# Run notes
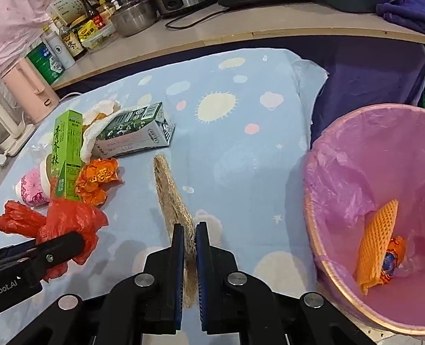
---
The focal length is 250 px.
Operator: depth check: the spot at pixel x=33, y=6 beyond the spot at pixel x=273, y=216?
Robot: Yes.
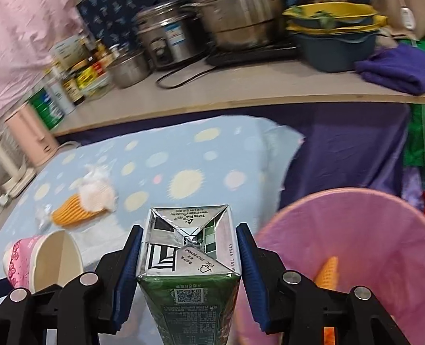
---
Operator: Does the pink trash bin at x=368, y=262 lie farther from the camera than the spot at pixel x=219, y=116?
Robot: No.
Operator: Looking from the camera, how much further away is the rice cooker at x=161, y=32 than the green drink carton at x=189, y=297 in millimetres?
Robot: About 665 mm.
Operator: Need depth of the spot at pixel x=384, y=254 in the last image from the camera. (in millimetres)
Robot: The camera is 266 mm from the spot at pixel x=384, y=254 in the last image.
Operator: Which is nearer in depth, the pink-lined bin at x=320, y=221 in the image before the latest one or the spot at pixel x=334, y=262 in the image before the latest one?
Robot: The closer one is the spot at pixel x=334, y=262 in the image before the latest one.
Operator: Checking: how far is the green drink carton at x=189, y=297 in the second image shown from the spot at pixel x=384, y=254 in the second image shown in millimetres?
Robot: 312 mm or so.
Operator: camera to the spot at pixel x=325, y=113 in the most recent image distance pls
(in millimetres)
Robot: 553 mm from the camera.
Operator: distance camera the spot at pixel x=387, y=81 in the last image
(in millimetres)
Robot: Somewhere near 377 mm.
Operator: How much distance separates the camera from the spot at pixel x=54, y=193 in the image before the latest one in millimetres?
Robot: Its depth is about 290 mm.
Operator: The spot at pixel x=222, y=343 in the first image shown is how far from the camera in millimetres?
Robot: Roughly 164 mm from the viewpoint.
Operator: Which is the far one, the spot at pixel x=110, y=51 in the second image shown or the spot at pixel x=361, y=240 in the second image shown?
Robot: The spot at pixel x=110, y=51 in the second image shown is more distant.
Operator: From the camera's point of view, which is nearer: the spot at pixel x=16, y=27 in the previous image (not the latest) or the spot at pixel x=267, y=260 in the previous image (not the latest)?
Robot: That would be the spot at pixel x=267, y=260 in the previous image (not the latest).
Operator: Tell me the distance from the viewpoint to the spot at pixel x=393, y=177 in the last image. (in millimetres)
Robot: 569 mm from the camera.
